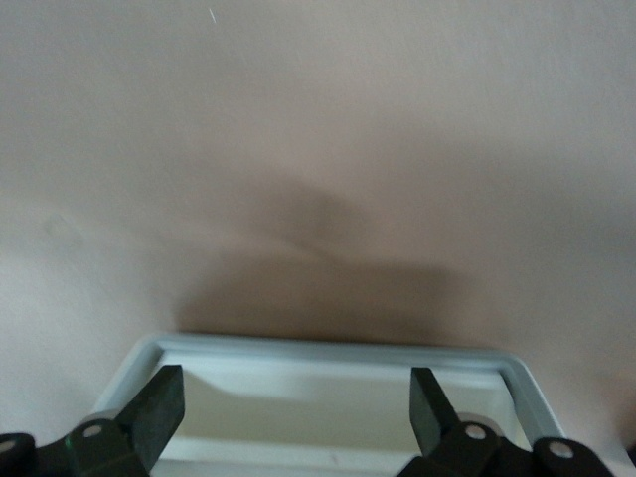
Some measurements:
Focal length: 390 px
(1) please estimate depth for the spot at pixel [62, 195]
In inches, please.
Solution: roughly 10.1 in
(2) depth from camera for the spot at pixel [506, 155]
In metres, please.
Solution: roughly 0.217 m
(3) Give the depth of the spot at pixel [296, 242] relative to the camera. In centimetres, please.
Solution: roughly 25.8 cm
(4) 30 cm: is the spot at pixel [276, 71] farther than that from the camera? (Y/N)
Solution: N
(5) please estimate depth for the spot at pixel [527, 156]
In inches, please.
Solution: roughly 8.5 in
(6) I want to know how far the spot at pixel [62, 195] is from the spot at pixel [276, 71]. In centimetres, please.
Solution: roughly 16.9 cm
